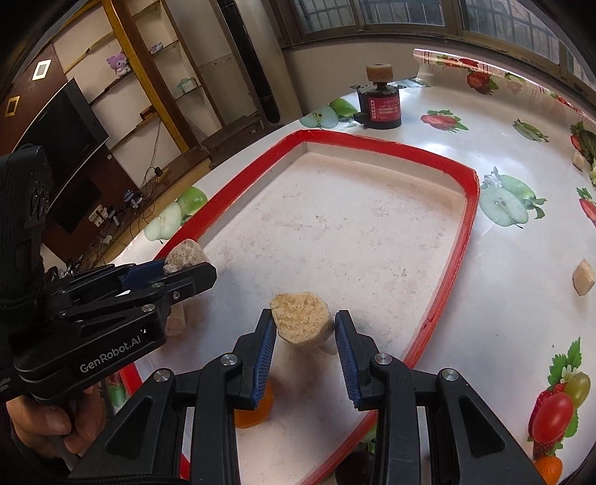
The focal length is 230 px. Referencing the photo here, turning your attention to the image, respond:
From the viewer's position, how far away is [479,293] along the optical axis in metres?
0.120

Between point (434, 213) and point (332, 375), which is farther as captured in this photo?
point (434, 213)

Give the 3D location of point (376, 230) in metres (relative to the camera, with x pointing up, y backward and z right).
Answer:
(0.021, -0.169, 0.055)

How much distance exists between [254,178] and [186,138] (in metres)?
1.853

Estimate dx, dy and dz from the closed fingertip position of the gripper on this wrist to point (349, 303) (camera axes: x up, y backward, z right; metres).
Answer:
(0.007, -0.014, 0.028)

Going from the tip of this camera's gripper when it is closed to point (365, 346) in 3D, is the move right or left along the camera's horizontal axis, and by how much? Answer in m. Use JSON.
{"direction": "right", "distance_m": 0.024}

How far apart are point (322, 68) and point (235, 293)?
1863 millimetres

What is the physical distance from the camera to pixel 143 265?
0.141 m

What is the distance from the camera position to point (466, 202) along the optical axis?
0.156 meters

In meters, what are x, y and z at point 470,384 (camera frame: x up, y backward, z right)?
(-0.074, -0.092, 0.098)

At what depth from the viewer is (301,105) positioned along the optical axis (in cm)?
180.2

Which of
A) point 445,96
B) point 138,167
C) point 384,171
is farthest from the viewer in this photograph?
point 138,167

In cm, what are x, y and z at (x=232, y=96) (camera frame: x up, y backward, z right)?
(140.7, -158.8, -62.7)

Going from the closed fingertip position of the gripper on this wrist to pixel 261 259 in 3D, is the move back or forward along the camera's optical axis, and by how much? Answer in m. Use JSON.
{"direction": "forward", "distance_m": 0.053}

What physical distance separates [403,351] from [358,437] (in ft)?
0.191

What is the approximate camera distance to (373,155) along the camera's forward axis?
0.207 metres

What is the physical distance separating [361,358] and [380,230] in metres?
0.113

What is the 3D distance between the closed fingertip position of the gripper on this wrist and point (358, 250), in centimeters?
6.6

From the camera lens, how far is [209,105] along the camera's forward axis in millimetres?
1460

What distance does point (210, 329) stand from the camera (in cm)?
15.8

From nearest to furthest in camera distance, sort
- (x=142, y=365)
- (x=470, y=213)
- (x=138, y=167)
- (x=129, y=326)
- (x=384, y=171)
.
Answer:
1. (x=129, y=326)
2. (x=470, y=213)
3. (x=142, y=365)
4. (x=384, y=171)
5. (x=138, y=167)

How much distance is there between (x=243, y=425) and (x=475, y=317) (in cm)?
15.2

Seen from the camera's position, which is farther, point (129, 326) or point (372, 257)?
point (372, 257)

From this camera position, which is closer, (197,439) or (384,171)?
(197,439)

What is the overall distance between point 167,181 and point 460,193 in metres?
1.795

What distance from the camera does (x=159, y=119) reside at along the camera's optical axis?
133.8cm

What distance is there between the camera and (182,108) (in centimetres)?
138.9
